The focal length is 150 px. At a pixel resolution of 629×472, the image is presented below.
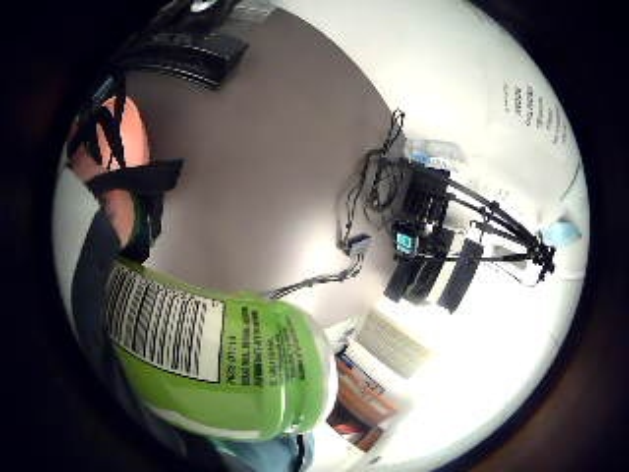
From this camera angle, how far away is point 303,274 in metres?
0.345

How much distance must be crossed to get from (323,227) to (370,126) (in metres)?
0.277

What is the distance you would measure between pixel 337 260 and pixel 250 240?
23.3 cm

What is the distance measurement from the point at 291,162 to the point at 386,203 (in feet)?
1.111

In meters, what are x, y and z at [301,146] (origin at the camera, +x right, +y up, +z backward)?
(-0.031, 0.145, -0.244)

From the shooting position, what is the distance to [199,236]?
0.193 meters

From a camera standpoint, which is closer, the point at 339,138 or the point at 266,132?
the point at 266,132

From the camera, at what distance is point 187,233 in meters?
0.182

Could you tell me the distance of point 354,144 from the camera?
308 mm

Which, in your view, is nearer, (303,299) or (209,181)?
(209,181)

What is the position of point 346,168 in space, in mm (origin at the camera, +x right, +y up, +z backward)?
(62, 133, -318)

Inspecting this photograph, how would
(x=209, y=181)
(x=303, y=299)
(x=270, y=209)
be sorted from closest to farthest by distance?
(x=209, y=181) → (x=270, y=209) → (x=303, y=299)

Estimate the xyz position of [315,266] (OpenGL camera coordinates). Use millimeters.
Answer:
(-9, -96, -357)

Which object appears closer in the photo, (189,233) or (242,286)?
(189,233)

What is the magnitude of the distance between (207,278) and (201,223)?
0.342 ft

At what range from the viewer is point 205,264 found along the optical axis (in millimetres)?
209

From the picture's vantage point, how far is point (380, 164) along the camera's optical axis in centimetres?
36.4

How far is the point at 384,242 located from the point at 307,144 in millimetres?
457

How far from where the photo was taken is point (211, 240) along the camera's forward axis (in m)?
0.206

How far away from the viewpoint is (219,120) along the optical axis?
0.159 meters

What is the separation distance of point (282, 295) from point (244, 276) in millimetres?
114

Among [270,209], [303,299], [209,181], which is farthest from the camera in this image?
[303,299]

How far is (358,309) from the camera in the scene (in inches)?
25.46
